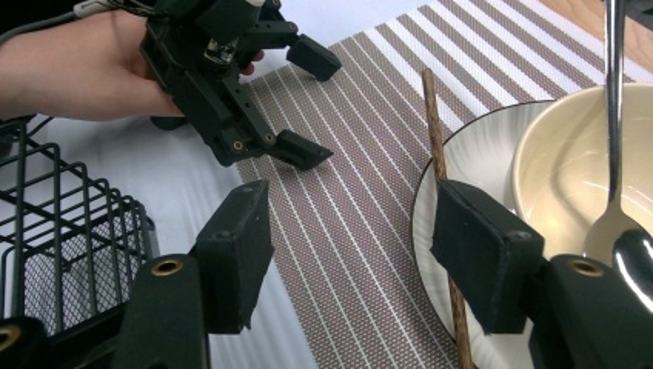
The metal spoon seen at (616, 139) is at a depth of 15.6 cm.
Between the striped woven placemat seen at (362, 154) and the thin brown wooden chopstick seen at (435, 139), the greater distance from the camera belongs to the striped woven placemat.
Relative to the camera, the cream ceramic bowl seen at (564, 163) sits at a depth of 18.6 cm.
